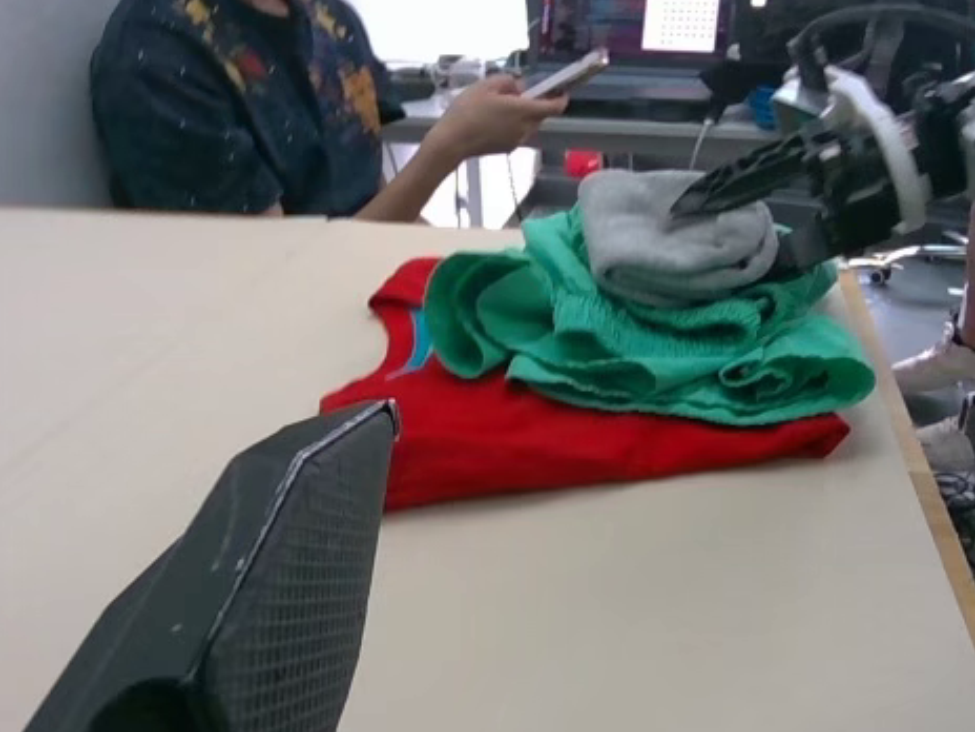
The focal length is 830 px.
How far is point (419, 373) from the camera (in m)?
0.424
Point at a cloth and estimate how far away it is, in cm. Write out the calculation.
Location: (652, 257)
Edges: (585, 238), (776, 238)
Span in the image = 776 - 585 = 191 px
Real span: about 10.1 cm
Depth = focal length * real span / span in the image = 830 * 10.1 / 191 = 43.9 cm
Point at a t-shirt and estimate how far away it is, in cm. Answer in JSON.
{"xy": [232, 106], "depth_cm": 84.6}
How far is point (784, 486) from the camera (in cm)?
35.0
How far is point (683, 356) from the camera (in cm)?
40.7
